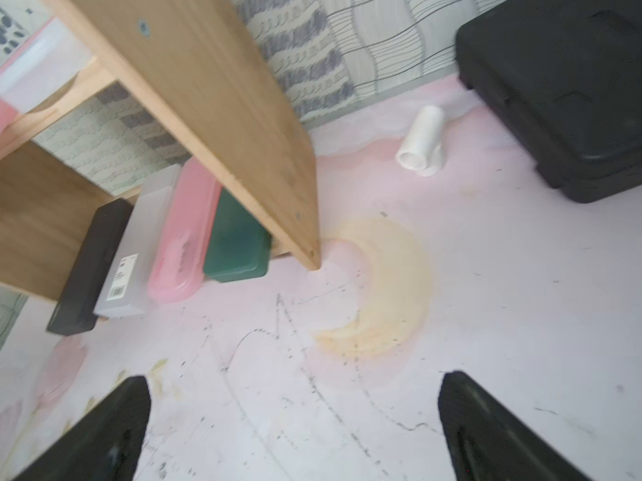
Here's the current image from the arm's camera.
(1) When the pink case at pixel <176, 273> is moved to the black case at pixel <74, 318>, does it go right or left in the photo?
Solution: Left.
(2) Tell me if the fingertips are on the left or right side of the green case at pixel <238, 252> as seen in the image.
Solution: Right.
(3) If the gripper moves 3 inches straight forward, do its fingertips undershoot the position level with the green case at pixel <238, 252>? Yes or no?
Solution: Yes.
